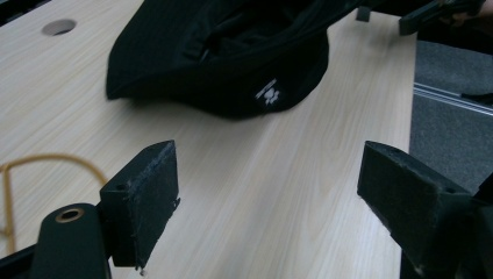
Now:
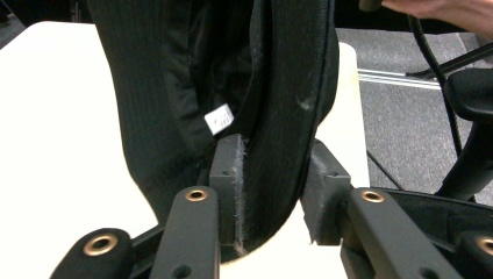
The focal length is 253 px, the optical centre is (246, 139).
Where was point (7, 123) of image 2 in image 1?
[88, 32]
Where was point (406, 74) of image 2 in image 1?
[461, 96]
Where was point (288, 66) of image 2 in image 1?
moved
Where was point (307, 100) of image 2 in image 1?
moved
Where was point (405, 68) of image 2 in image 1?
[461, 89]
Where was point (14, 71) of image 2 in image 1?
out of view
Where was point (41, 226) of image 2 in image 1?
[104, 108]
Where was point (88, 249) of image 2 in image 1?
on the gripper
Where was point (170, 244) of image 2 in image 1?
on the gripper
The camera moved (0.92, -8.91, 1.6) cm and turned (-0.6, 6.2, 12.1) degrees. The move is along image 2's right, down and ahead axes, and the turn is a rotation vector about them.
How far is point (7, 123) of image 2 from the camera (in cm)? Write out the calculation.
Same point in image 1: (88, 32)
Lens distortion: small
With the camera's turn undone = (88, 32) rotated by (0.6, -6.2, -12.1) degrees = (25, 61)
Shift in y = 61 - 123 = -62 px
Pixels from centre = 61 - 139 = -78 px
Depth = (focal length * move down - pixels from centre * move ahead) / shift = (253 * (-8.91) - (-78) * 1.6) / (-62) = (-2254.23 - (-124.8)) / (-62) = -2129.43 / (-62) = 34.3 cm
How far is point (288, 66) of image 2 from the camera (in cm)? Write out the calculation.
Same point in image 1: it moved, so can't triangulate
Depth by eye ~ 8.7 cm
